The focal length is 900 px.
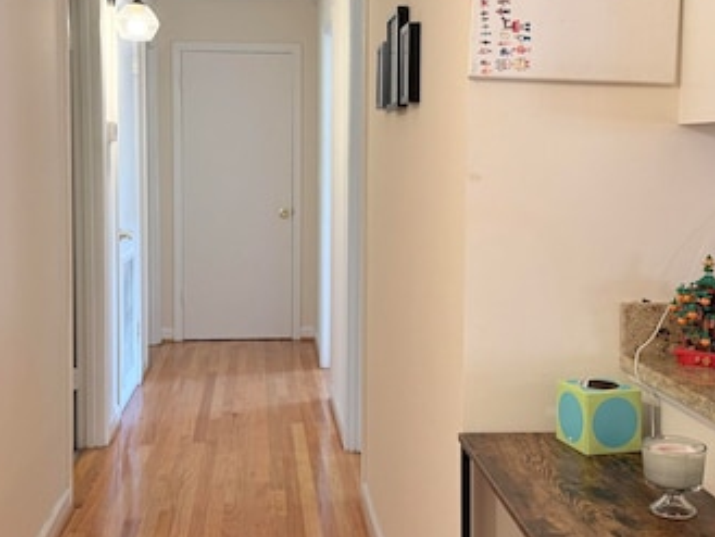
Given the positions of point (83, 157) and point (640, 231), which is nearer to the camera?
point (640, 231)

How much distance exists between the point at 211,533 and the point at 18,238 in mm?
1265

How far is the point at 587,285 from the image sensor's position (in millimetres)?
1727

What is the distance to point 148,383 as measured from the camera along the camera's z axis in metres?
5.12

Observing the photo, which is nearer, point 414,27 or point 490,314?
point 490,314

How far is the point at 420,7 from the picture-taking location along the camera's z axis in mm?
2172

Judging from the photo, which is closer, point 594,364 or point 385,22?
point 594,364

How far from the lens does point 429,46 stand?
6.84ft

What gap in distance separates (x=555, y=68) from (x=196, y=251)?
478 centimetres

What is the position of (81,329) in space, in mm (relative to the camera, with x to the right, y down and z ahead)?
(-1165, 254, 3834)

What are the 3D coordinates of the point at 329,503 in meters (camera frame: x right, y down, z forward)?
(-0.11, 0.87, 3.45)

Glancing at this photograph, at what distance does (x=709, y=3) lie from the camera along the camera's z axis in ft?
5.23

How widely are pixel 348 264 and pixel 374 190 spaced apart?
1.01 metres

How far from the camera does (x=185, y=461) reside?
386 cm

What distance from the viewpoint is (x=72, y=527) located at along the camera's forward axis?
320 centimetres

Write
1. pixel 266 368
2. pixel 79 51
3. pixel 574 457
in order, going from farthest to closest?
1. pixel 266 368
2. pixel 79 51
3. pixel 574 457

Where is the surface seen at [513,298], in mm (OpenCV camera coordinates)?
(296, 56, 1718)

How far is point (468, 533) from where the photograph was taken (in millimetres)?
1712

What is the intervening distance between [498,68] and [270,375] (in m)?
3.93

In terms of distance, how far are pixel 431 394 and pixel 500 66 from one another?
795mm

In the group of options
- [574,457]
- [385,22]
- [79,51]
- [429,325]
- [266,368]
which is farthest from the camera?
[266,368]

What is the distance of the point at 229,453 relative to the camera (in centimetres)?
398

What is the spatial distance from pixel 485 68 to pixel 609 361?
61cm
